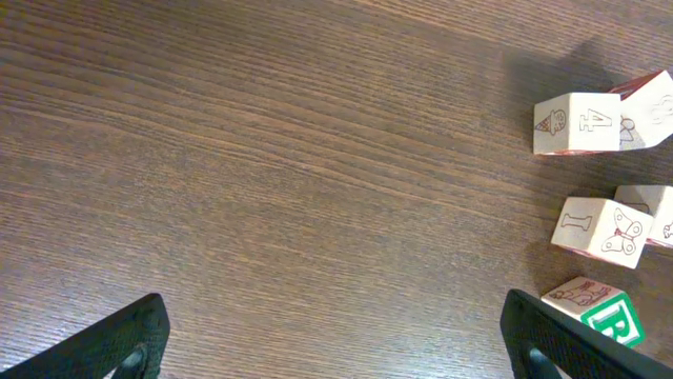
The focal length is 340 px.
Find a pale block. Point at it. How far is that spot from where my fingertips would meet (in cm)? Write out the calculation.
Where the fingertips would meet: pixel (334, 311), depth ~ 9.5 cm
Pale block: pixel (575, 119), depth ~ 17.7 cm
Forward = object depth - fingertip depth = 17.7 - 9.5 = 8.2 cm
Right of the fingertips ~ 12.6 cm
Down from the fingertips ~ -7.1 cm
Straight-line distance = sqrt(forward**2 + right**2 + down**2) = sqrt(8.2**2 + 12.6**2 + (-7.1)**2) = 16.6 cm
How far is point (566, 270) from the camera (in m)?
0.211
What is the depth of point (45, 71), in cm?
18.6
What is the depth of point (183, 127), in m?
0.192
